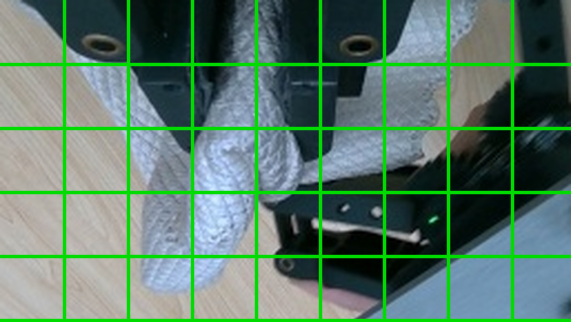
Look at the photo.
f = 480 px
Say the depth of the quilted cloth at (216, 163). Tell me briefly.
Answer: About 7.9 centimeters.
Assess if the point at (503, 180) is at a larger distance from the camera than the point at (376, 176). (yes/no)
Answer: No.
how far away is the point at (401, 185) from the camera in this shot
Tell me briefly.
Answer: Somewhere near 13.4 centimeters.
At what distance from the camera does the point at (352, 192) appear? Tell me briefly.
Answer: Close to 13.7 centimeters.
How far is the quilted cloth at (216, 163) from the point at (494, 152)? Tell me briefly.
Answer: Approximately 7.2 centimeters.
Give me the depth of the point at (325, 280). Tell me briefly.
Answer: About 14.9 centimeters from the camera.
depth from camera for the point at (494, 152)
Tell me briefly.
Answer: Depth: 11.6 centimeters.
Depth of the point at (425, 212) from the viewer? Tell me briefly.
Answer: Roughly 12.4 centimeters from the viewpoint.
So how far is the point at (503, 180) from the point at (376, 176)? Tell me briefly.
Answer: Best guess: 3.9 centimeters.
